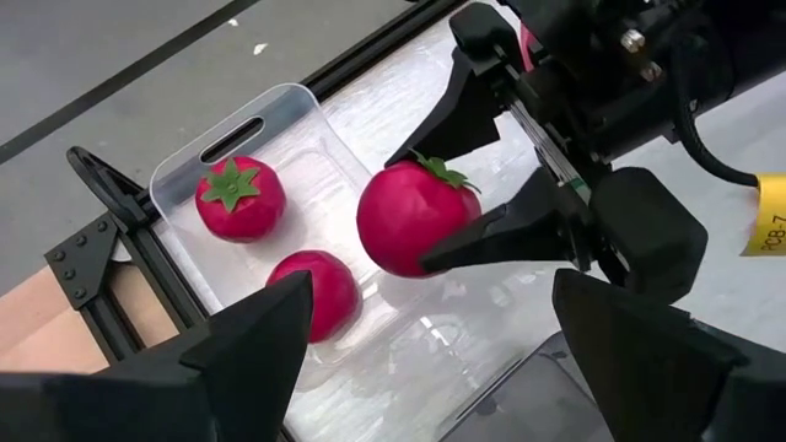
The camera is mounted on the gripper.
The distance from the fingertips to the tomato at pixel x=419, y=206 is 8.8 centimeters.
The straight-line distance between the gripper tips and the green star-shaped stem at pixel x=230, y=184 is 23.3 centimeters.
